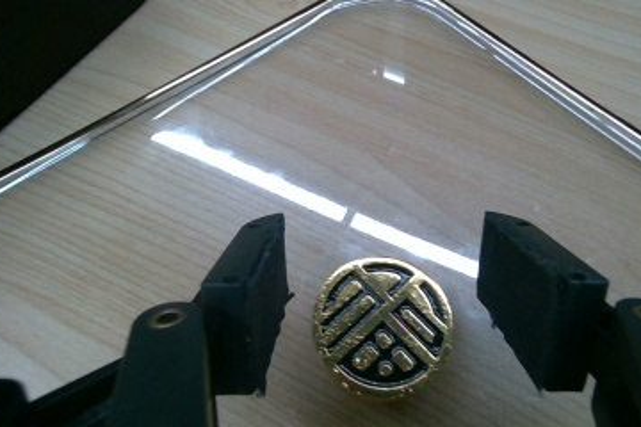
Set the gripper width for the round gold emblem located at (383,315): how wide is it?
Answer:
3.7 cm or so.
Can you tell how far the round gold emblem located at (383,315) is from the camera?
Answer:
10.6 cm.
